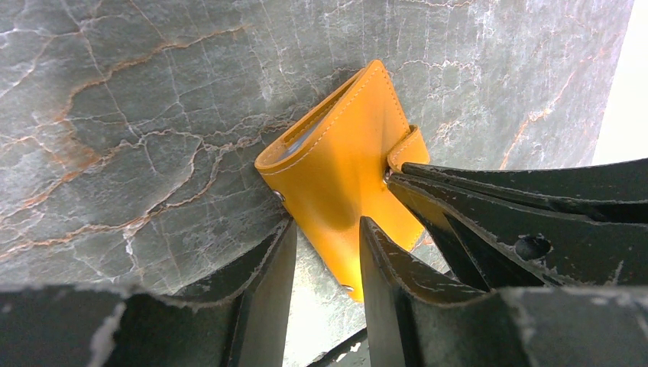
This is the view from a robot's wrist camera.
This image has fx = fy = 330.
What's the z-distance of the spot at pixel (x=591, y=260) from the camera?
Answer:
74 millimetres.
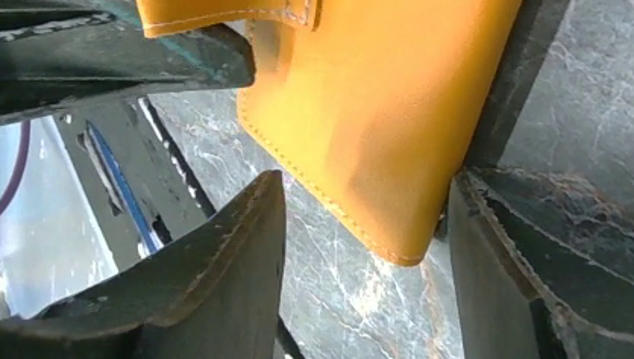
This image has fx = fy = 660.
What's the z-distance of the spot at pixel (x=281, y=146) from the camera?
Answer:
180 millimetres.
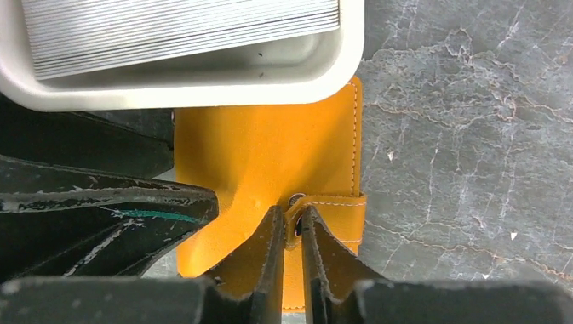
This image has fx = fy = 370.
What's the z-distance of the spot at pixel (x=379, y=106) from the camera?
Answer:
157 millimetres.
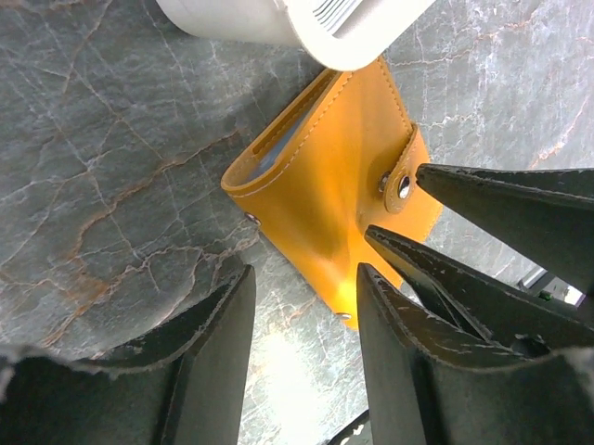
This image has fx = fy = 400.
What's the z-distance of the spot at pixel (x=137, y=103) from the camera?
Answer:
113 millimetres.
